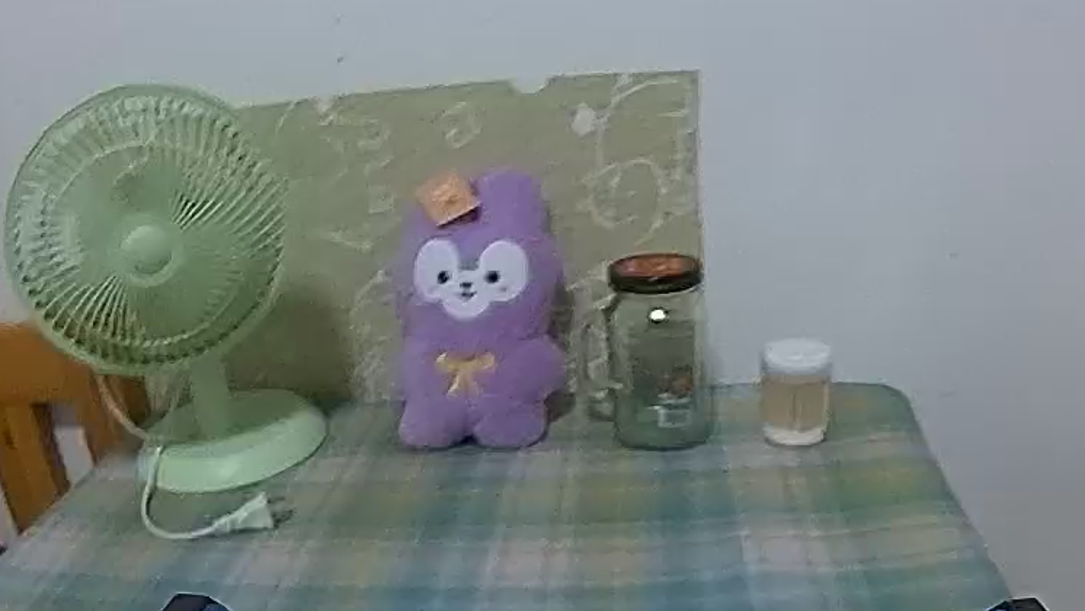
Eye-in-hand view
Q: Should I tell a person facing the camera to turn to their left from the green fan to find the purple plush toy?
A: Yes
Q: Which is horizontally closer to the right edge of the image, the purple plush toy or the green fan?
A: The purple plush toy
